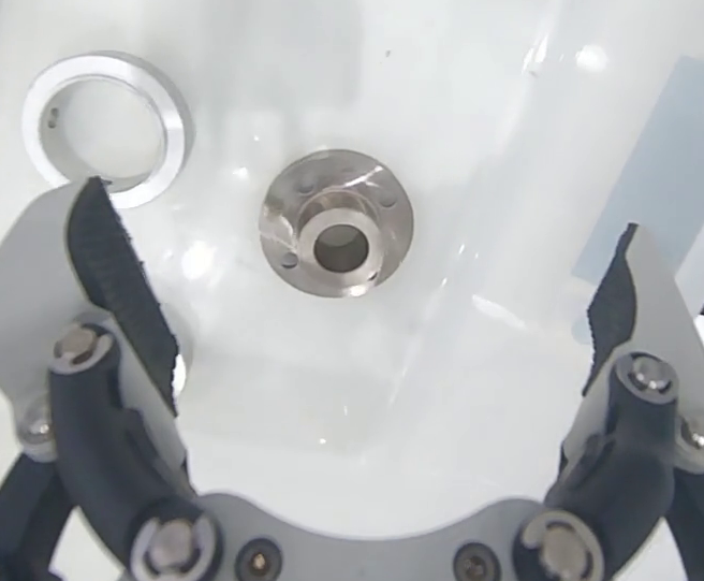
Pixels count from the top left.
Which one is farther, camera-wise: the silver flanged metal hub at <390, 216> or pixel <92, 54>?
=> the silver flanged metal hub at <390, 216>
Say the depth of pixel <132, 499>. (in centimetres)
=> 7.2 cm
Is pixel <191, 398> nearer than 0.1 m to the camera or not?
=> no
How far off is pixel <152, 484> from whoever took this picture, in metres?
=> 0.073 m
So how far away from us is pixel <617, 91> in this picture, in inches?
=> 7.0 in
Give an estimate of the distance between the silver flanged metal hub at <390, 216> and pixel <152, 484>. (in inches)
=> 5.2 in
